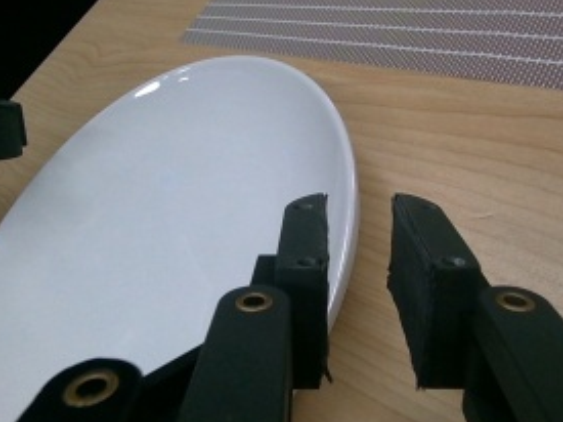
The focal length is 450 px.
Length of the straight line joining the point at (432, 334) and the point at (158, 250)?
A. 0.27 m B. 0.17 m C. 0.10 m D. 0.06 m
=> B
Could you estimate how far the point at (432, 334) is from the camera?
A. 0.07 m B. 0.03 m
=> A
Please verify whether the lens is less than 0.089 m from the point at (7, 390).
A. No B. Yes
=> A
